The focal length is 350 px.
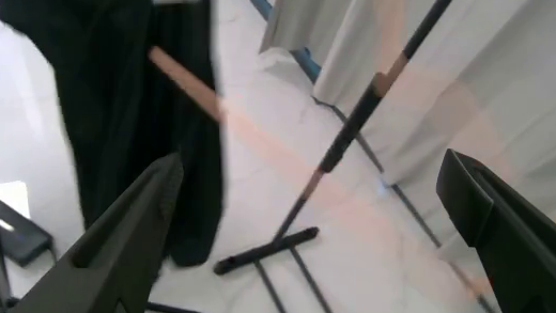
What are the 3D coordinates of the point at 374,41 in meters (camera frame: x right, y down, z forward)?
(0.440, -0.522, 1.572)

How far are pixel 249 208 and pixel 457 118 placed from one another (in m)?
0.871

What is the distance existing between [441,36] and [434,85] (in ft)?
0.613

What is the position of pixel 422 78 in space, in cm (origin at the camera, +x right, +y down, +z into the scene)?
(60.6, -32.5, 143.6)

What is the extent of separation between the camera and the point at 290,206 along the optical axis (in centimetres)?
135.0

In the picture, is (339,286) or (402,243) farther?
(402,243)

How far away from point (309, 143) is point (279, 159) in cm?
20.0

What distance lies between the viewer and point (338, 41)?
5.212 feet

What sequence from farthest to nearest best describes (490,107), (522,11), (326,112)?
(326,112)
(490,107)
(522,11)

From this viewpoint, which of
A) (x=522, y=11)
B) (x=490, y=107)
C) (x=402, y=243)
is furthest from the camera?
(x=402, y=243)

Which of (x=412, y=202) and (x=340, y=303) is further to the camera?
(x=412, y=202)

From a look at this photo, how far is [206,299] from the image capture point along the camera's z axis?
103.4 cm

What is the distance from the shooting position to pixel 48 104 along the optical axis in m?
1.285

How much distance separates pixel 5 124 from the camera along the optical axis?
46.42 inches

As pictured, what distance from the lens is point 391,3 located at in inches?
57.37

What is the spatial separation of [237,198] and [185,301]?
0.419m

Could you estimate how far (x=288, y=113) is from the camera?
1702 mm

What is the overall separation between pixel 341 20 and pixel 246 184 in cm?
95.3

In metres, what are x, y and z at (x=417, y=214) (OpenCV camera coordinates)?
(0.623, 0.257, 1.514)

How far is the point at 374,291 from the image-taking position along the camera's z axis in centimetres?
123.1

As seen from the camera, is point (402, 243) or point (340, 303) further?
point (402, 243)

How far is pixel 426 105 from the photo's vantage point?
1416 millimetres

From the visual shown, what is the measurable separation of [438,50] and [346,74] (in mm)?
462
